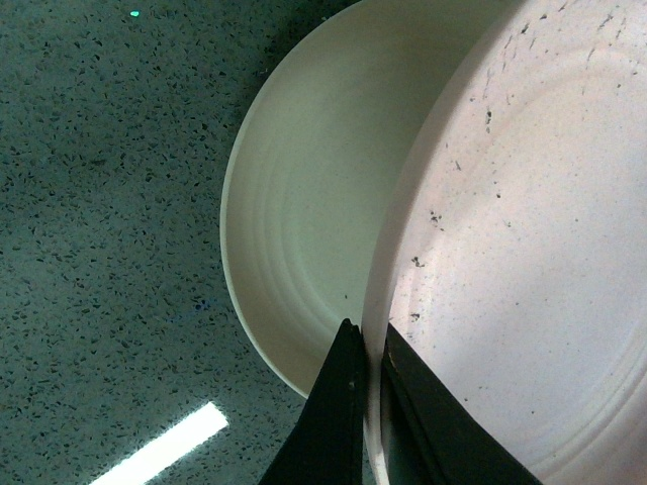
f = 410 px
### what's the real distance the surface at column 519, row 173 to the surface at column 512, row 236
Answer in cm. Return JSON.
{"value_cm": 2.0}

### Is it more than 30 cm from the camera to the surface at column 519, row 173? Return JSON.
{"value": false}

### How much farther off is the surface at column 17, row 290 than the surface at column 512, row 236 (cm)? Return JSON.
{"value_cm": 5.6}

### For the surface at column 478, row 386 and the surface at column 74, row 19, which is farther from the camera? Return JSON.
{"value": "surface at column 74, row 19"}

### I'd like to know the distance between the surface at column 478, row 386 and the surface at column 333, row 229. Answer in cm. Return JSON.
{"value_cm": 10.4}

### how far between the surface at column 74, row 19 and the surface at column 624, row 379
Answer in cm. Return JSON.
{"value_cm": 28.5}

